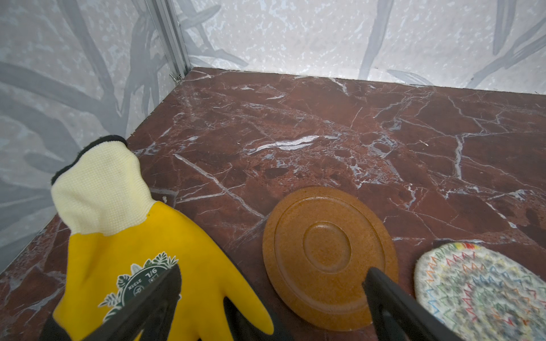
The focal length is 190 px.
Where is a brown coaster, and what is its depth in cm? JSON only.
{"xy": [327, 256], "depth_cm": 15.9}
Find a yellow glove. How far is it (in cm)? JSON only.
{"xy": [141, 245], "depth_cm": 14.2}
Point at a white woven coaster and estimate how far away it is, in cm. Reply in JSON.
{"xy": [484, 291], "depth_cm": 14.4}
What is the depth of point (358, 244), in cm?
16.3
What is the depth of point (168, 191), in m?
0.207
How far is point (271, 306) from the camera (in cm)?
14.4
